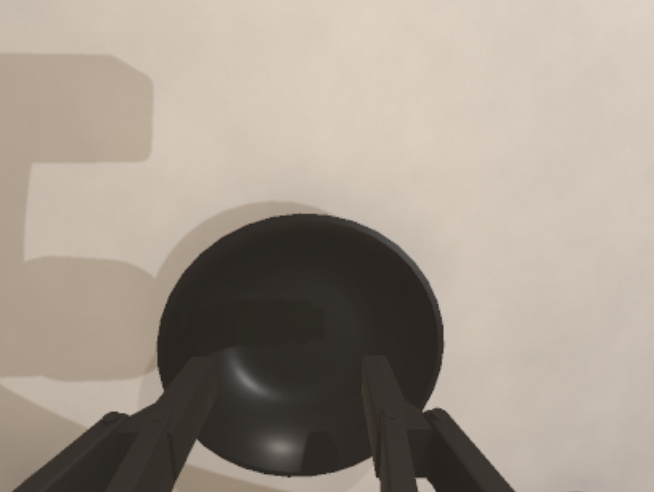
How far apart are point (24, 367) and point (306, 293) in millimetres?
158

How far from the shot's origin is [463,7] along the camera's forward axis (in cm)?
17.2

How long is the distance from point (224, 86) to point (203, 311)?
113 millimetres

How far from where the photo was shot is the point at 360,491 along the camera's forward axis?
0.739ft

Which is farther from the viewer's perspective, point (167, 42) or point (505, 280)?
point (505, 280)

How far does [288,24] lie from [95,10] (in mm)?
88

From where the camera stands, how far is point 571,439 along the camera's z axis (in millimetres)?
232

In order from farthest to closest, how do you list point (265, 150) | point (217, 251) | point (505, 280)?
point (505, 280) → point (265, 150) → point (217, 251)

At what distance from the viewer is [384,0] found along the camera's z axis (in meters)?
0.168

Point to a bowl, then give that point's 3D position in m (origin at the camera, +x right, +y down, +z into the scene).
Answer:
(299,338), at (-0.015, 0.052, 0.196)

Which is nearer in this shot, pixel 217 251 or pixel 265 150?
pixel 217 251

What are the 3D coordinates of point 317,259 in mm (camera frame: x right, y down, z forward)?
(-5, 7, 185)

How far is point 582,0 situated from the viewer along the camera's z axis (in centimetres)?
17.6

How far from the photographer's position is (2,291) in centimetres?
18.1

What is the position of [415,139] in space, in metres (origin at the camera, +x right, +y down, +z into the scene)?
(0.047, -0.057, 0.183)

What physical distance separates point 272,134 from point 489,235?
5.23 inches

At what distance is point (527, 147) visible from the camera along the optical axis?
18.9 cm

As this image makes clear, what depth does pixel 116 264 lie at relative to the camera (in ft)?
0.599
